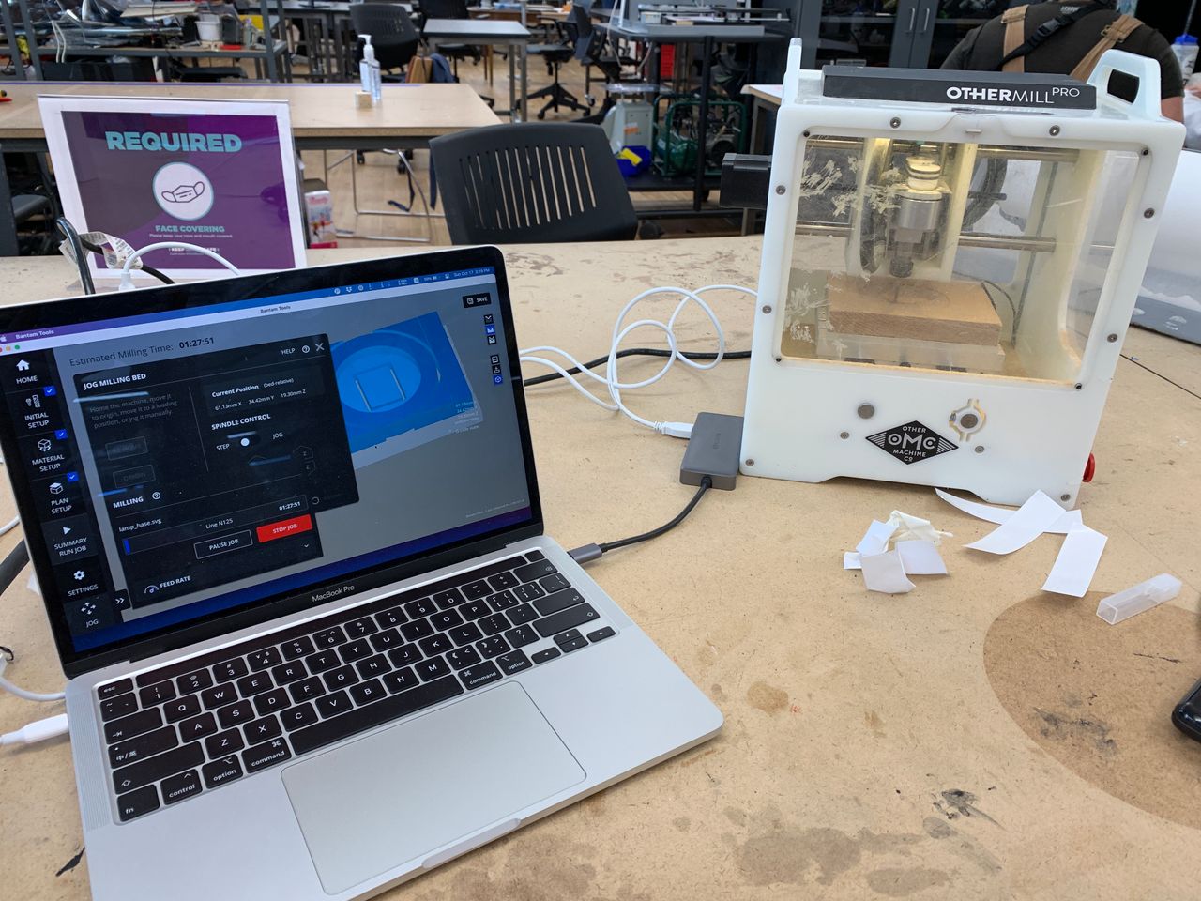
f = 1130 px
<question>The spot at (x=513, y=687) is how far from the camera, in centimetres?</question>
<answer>Approx. 59.6 cm.</answer>
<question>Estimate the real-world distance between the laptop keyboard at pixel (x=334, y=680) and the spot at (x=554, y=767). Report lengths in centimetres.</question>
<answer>Approx. 12.6 cm.</answer>
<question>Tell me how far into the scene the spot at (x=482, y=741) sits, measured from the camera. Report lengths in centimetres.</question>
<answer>Approx. 56.8 cm.</answer>
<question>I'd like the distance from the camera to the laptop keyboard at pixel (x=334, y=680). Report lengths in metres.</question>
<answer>Approx. 0.590 m.</answer>
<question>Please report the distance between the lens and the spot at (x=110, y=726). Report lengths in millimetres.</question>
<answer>Approx. 557 mm.</answer>
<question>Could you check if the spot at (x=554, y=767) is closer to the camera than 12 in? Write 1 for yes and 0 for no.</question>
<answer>0</answer>
